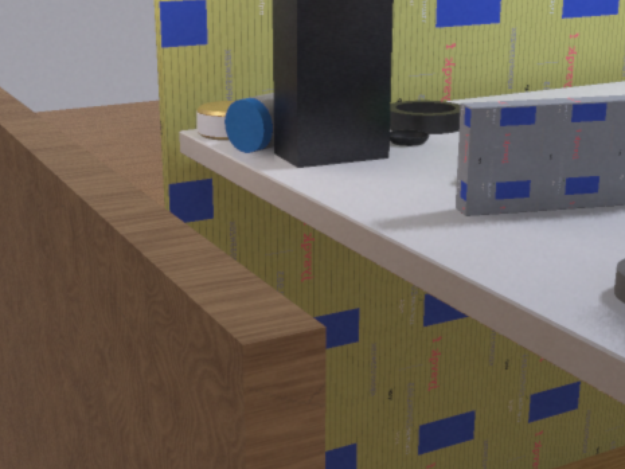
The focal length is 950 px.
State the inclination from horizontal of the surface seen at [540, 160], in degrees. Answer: 90
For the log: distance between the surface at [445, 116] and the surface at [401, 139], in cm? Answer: 9
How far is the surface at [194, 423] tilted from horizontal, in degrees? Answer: 90
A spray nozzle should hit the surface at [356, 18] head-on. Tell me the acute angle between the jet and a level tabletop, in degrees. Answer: 0
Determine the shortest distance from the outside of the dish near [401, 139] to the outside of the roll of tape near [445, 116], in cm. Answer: 2
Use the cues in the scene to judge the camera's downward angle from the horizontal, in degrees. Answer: 18
